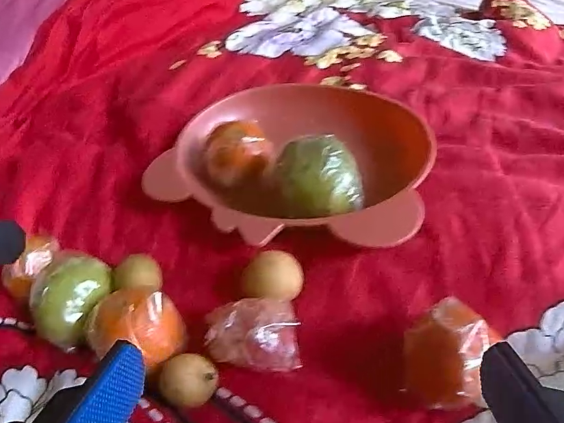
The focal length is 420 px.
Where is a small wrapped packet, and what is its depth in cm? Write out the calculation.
Location: (257, 342)
Endpoints: (204, 335), (296, 335)
Size in the image = 296 - 204 = 92 px
True size: about 3.7 cm
Distance = focal length * true size / size in the image = 420 * 3.7 / 92 = 16.9 cm
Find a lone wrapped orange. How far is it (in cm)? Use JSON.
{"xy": [443, 361], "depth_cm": 13.6}
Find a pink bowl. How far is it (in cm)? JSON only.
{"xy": [385, 135], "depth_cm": 25.8}
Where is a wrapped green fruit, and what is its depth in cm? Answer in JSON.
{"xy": [320, 176], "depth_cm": 19.9}
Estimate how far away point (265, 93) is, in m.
0.29
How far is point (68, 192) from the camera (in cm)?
24.7
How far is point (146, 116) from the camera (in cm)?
29.2
